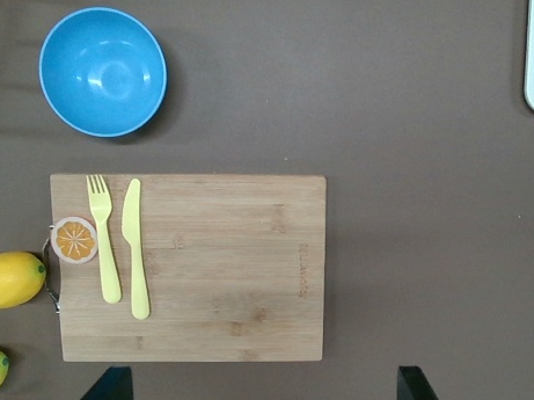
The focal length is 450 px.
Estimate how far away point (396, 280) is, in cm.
58.1
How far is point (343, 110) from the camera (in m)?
0.547
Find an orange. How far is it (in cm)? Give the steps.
Position in the image: (73, 233)
Edges: (74, 217), (74, 263)
Size in the image = 263 - 217 = 46 px
Physical size ~ 5.7 cm
Depth = focal length * physical size / size in the image = 450 * 5.7 / 46 = 55.8 cm
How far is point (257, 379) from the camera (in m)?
0.593
